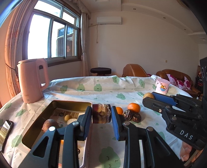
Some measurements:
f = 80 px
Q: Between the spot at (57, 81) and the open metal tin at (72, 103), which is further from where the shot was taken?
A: the spot at (57, 81)
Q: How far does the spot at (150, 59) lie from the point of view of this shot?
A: 2157 millimeters
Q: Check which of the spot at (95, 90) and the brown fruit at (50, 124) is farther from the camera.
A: the spot at (95, 90)
